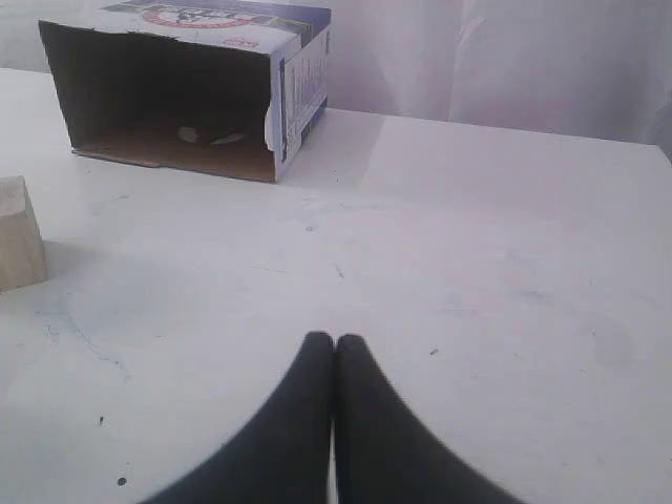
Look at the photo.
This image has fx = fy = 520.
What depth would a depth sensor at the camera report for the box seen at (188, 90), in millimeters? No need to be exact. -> 704 mm.
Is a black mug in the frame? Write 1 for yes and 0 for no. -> 0
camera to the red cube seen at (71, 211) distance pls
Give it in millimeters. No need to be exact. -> No red cube in view.
